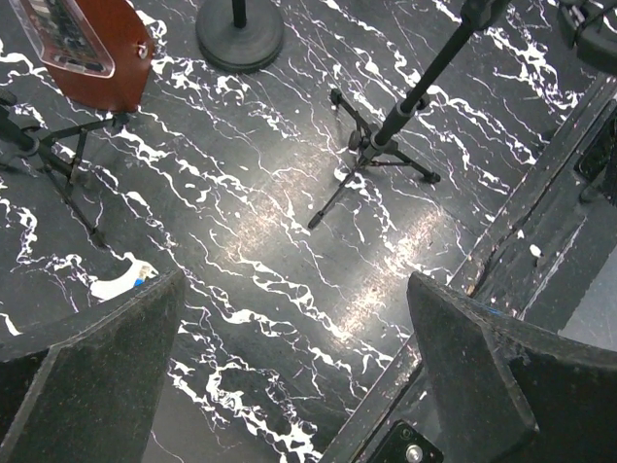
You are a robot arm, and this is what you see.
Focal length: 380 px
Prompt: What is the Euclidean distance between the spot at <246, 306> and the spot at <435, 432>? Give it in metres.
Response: 0.275 m

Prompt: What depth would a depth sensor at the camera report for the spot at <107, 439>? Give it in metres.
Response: 0.089 m

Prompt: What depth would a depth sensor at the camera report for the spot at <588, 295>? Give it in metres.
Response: 0.505 m

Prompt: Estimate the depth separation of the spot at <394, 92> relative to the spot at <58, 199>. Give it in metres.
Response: 0.072 m

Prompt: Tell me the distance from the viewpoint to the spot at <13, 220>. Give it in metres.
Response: 0.434 m

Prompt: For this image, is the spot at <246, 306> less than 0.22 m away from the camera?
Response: No

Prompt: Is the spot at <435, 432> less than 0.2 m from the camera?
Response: No

